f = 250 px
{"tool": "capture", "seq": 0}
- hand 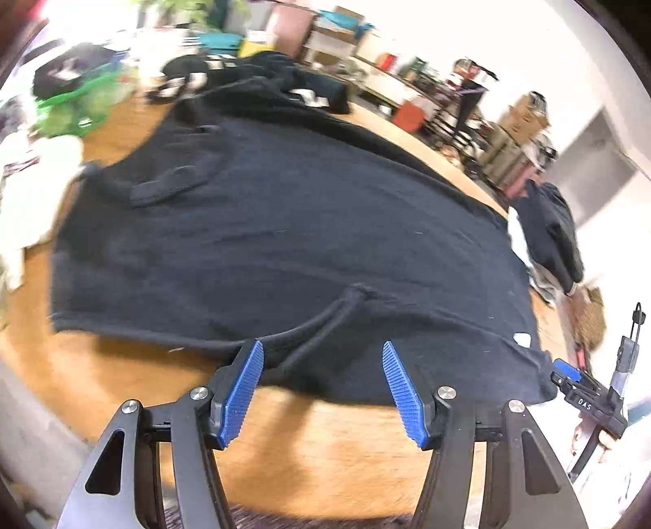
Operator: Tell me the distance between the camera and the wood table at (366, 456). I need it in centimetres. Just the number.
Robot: 13.5
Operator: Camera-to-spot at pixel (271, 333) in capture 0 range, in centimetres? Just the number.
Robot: 15.4
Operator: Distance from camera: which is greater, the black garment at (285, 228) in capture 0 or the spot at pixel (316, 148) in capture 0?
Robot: spot at pixel (316, 148) in capture 0
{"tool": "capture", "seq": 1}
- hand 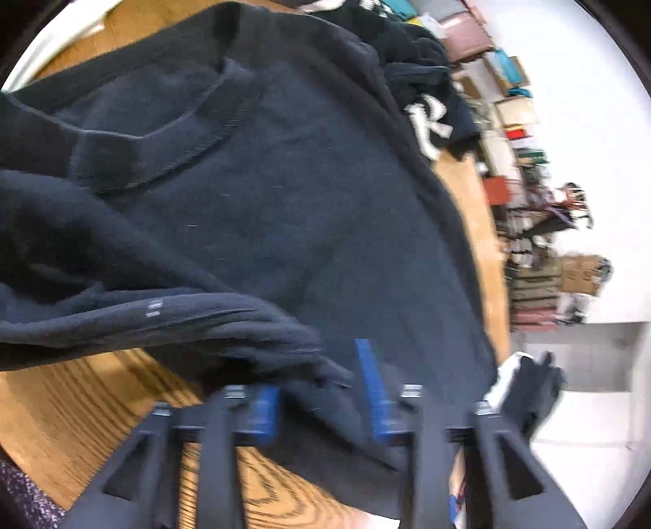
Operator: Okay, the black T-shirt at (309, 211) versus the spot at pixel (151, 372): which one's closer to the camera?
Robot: spot at pixel (151, 372)
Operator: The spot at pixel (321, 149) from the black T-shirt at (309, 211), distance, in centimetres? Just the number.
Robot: 4.5
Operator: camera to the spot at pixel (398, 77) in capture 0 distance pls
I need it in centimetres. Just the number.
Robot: 161.9
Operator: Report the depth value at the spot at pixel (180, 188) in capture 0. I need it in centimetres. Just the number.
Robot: 17.5
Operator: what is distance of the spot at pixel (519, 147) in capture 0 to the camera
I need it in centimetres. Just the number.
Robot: 180.3
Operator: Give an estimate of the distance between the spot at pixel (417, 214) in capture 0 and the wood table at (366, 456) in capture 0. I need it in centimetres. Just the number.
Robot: 27.6
